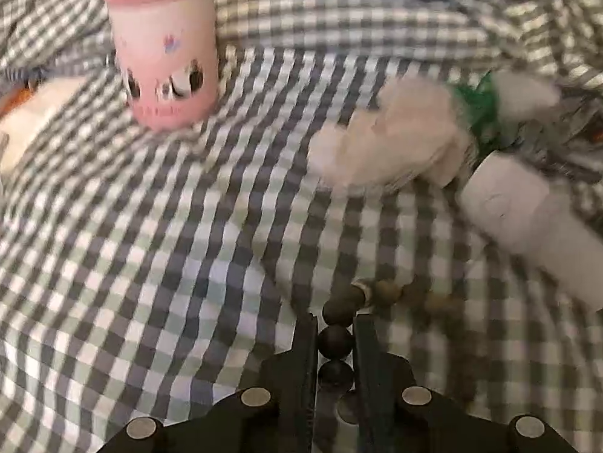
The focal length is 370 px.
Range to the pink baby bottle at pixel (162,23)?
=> Around 19.7 centimetres
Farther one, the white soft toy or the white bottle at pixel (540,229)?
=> The white soft toy
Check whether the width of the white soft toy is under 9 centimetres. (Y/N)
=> Y
